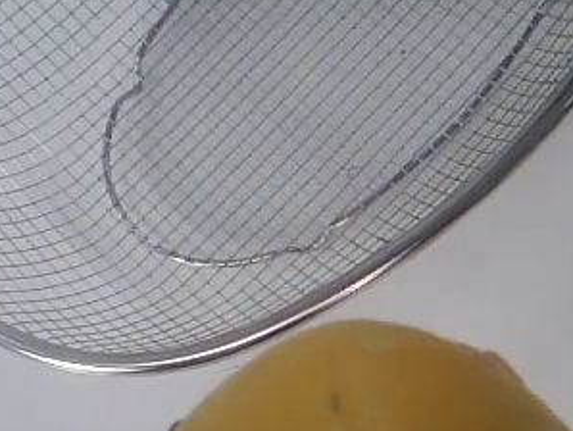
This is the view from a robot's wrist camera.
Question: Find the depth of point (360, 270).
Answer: I'd estimate 26.7 cm.

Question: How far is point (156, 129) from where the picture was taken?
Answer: Looks like 37.9 cm.

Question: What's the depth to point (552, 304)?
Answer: Roughly 31.1 cm from the viewpoint.

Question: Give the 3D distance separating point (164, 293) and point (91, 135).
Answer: Somewhere around 7.3 cm.

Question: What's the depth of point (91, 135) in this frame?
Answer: It's roughly 38.4 cm from the lens.

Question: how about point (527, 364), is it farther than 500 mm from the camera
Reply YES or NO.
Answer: NO

